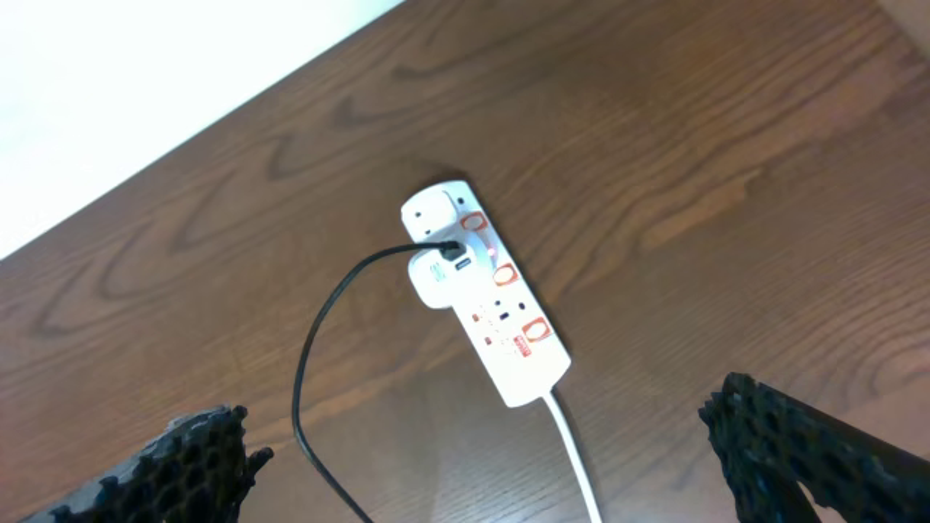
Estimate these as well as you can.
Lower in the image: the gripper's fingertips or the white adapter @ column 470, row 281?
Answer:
the gripper's fingertips
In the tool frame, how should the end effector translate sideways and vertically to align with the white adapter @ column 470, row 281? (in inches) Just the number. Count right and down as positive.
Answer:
[0.2, 4.1]
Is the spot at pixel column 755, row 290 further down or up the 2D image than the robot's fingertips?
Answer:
up
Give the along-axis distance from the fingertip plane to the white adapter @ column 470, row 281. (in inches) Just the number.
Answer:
10.7
